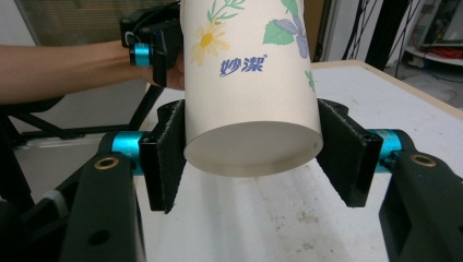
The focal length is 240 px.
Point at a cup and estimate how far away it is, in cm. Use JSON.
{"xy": [252, 118], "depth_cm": 7.7}
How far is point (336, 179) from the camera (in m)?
0.091
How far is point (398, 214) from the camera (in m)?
0.070
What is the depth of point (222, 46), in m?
0.087
